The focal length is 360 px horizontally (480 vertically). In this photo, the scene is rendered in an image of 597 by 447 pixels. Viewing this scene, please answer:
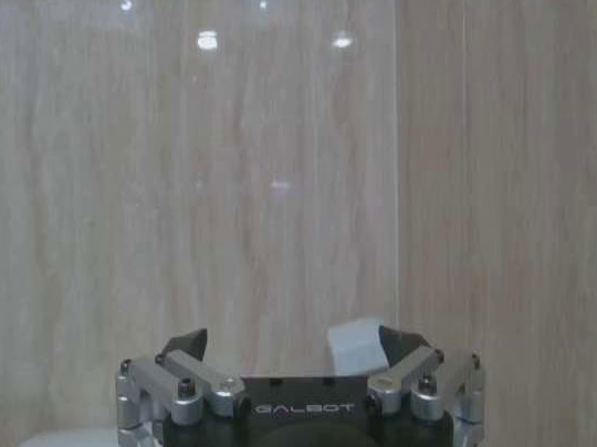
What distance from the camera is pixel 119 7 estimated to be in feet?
1.513

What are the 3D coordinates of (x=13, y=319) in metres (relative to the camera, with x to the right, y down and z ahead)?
(-0.388, 0.098, 0.459)

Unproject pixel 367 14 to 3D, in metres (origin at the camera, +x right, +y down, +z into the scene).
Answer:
(0.090, -0.208, 0.479)

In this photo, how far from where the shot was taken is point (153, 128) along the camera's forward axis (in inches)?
18.51

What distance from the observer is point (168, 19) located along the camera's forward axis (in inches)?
18.35

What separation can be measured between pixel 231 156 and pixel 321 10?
18.8cm

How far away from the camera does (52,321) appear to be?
1.524 feet

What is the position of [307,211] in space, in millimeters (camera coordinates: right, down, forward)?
(11, -13, 484)

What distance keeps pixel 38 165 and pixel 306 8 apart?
39.2 centimetres

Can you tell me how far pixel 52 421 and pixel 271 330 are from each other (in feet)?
1.037

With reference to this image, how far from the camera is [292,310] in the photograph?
1.603 feet

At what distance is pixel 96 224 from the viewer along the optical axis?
0.467 m

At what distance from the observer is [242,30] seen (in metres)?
0.473

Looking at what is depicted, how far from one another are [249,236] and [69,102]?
27.6 cm

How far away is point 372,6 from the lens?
0.479m

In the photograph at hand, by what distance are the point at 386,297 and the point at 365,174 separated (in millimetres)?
128

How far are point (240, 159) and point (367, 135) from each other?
0.564 feet

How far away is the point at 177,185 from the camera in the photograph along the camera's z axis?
475 millimetres
